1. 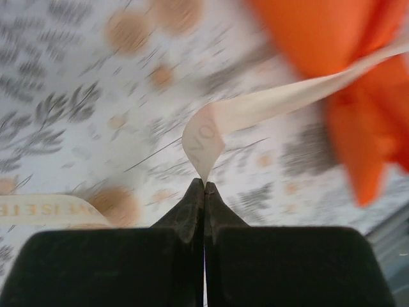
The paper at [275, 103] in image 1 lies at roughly 19.9 cm from the camera.
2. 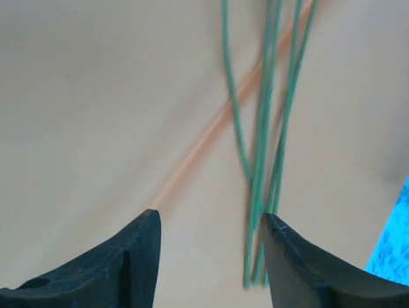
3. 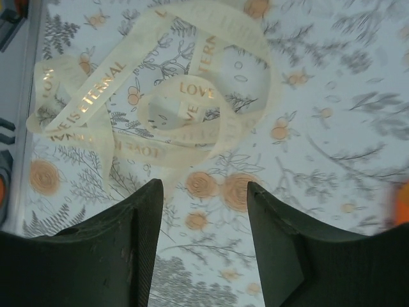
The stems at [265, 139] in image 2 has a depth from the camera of 33.4 cm.
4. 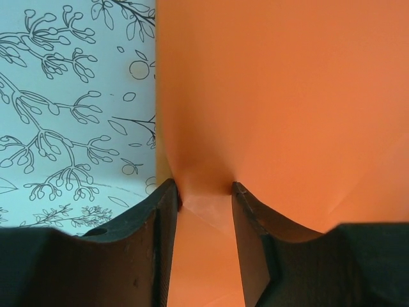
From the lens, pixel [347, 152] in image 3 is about 21.8 cm away.
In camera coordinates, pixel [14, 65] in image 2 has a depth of 22.9 cm.
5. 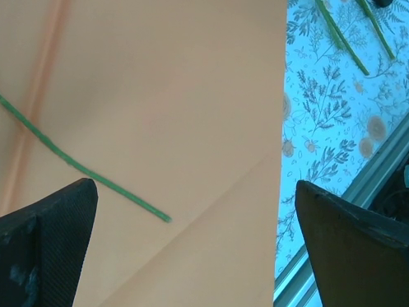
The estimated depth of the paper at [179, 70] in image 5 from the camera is 34.9 cm.
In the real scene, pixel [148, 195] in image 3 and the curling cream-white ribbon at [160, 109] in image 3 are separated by 13.9 cm, point to point.
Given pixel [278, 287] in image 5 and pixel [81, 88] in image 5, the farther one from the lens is pixel [278, 287] in image 5.
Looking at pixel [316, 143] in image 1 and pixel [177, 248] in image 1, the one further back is pixel [316, 143] in image 1.
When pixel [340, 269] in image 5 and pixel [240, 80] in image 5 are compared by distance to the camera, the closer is pixel [340, 269] in image 5.
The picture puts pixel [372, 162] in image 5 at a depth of 46.9 cm.
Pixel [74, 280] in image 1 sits 3.0 cm from the camera.
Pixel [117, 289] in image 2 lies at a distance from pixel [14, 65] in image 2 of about 20.1 cm.
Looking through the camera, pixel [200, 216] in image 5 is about 33.8 cm away.
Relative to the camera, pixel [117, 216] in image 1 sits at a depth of 21.7 cm.
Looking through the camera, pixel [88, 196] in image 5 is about 13.8 cm away.
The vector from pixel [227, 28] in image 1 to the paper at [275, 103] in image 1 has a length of 7.2 cm.
